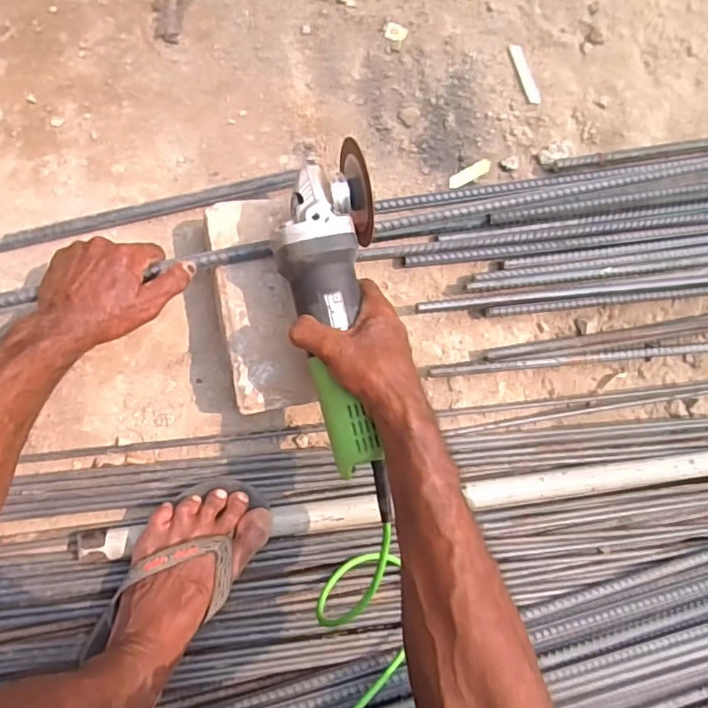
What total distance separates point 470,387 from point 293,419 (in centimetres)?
21.2

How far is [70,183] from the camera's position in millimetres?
601

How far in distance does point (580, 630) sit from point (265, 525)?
39.1cm

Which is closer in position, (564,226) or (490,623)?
(490,623)

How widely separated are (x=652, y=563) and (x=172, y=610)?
1.816 feet

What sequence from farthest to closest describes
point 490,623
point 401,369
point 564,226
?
point 564,226 > point 401,369 > point 490,623

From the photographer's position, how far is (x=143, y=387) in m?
0.599

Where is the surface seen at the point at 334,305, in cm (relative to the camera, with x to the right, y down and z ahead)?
(-1.6, -4.1, 47.1)

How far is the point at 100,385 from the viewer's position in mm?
589

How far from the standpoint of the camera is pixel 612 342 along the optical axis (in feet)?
2.179

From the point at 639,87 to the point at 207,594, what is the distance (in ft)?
2.455

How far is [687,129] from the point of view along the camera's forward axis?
690 millimetres

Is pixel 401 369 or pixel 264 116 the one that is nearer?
pixel 401 369

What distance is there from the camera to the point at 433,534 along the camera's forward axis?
15.03 inches

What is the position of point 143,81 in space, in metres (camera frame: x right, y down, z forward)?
(-0.237, -0.306, 0.626)

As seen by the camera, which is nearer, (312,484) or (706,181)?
(312,484)

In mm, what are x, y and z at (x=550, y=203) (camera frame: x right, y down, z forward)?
(238, -182, 676)

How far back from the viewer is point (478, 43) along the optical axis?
66.4 centimetres

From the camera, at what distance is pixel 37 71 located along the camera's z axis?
611 millimetres

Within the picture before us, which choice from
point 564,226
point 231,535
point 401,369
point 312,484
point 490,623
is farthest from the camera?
point 564,226

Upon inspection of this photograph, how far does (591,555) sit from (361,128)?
1.897 ft

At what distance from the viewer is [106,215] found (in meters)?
0.581

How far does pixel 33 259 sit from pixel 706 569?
2.818ft
